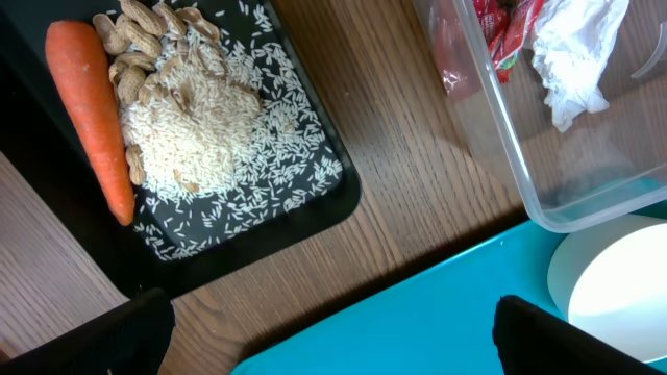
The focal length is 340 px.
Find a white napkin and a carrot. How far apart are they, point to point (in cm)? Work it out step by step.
White napkin: at (577, 24), depth ~ 20.3 cm
Carrot: at (77, 61), depth ~ 19.9 cm
Difference across the image ~ 30.1 cm
Depth difference = 20.3 - 19.9 = 0.4 cm
Total distance = sqrt(difference across the image**2 + depth difference**2) = sqrt(30.1**2 + 0.4**2) = 30.1 cm
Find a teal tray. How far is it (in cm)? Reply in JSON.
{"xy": [415, 331], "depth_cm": 30.5}
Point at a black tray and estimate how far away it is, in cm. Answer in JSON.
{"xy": [40, 146], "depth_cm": 22.4}
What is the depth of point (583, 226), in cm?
16.6
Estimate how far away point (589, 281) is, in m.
0.239
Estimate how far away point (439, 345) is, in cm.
31.0
